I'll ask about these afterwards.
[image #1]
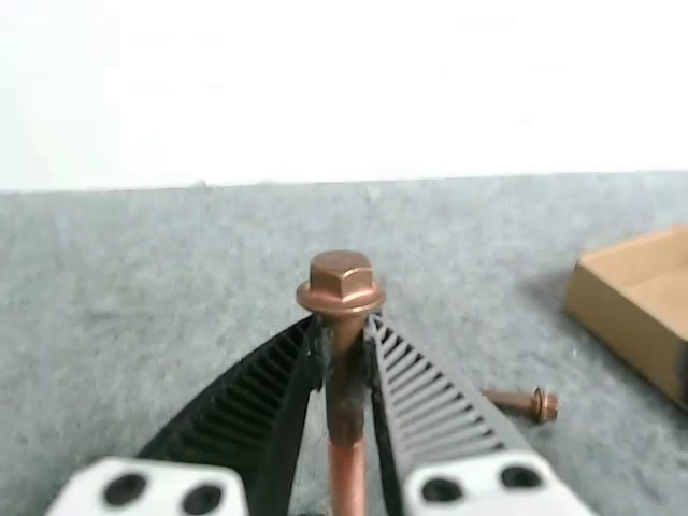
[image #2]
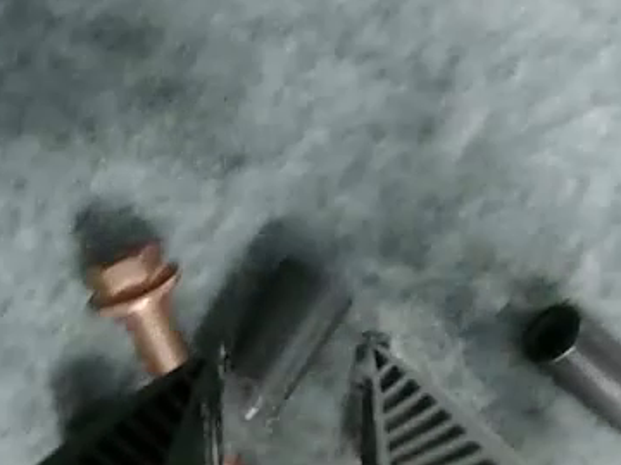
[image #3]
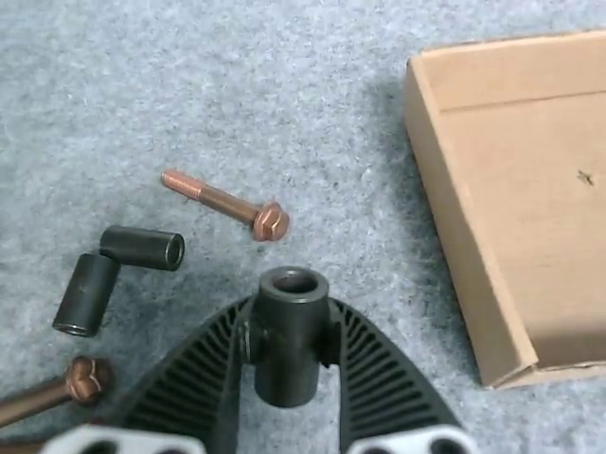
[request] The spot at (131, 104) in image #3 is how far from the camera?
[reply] 0.258m
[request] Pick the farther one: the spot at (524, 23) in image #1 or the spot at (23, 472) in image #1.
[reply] the spot at (524, 23) in image #1
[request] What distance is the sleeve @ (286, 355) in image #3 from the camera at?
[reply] 0.111m
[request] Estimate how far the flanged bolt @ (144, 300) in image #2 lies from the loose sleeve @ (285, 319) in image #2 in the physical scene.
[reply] 0.030m
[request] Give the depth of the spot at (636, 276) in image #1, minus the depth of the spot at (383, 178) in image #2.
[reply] 0.184m
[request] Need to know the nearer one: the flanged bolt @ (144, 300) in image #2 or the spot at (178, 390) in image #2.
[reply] the spot at (178, 390) in image #2
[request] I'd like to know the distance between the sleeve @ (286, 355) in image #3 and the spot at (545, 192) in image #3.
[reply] 0.166m
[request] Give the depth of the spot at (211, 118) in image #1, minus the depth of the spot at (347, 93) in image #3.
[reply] 0.168m
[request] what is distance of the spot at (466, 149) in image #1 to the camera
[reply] 0.490m
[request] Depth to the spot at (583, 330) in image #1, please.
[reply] 0.324m
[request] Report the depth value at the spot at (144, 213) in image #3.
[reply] 0.218m
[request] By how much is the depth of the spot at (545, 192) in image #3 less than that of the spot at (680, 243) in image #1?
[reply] 0.161m
